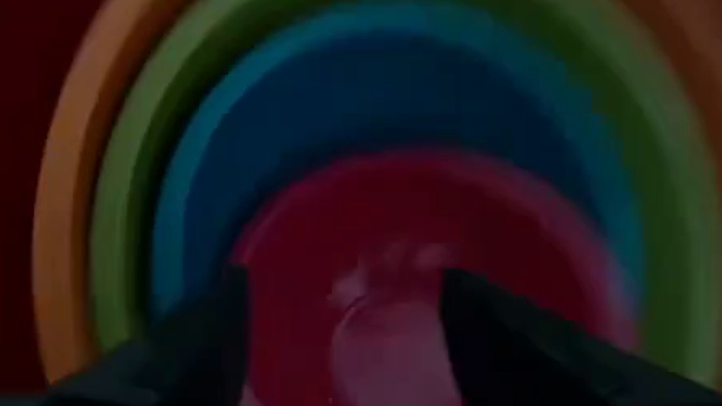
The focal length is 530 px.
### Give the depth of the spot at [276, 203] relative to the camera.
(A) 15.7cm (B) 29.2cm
(A) 15.7cm

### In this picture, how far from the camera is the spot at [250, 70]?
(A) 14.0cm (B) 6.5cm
(A) 14.0cm

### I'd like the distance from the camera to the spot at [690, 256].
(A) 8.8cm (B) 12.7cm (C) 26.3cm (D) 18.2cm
(D) 18.2cm

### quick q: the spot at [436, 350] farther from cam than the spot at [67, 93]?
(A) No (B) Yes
(B) Yes

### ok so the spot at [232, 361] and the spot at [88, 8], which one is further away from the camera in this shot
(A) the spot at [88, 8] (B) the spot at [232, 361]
(A) the spot at [88, 8]

